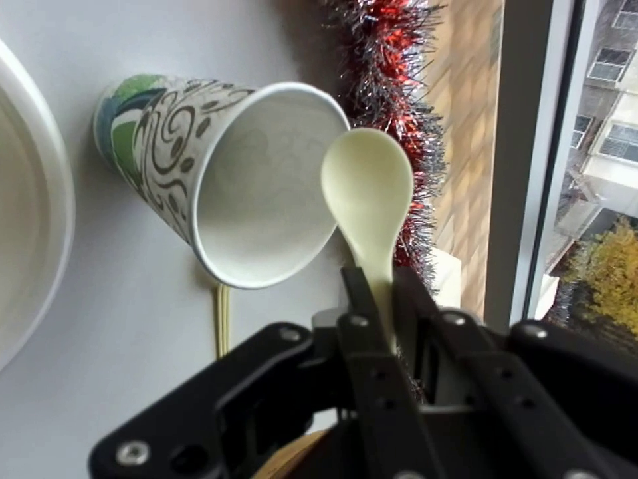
| the spoon at (367,174) to the cup at (236,179) straight line | 10.5 cm. |
| pixel (125,270) to pixel (526,398) straight line | 26.1 cm. |
| pixel (327,88) to pixel (60,297) straight line | 23.7 cm. |
